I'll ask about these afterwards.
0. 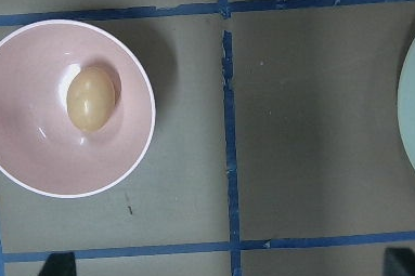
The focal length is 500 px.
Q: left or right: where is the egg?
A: left
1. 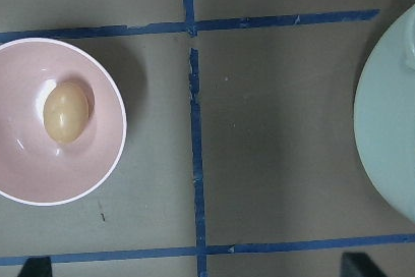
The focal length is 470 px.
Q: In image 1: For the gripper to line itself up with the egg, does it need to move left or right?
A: left
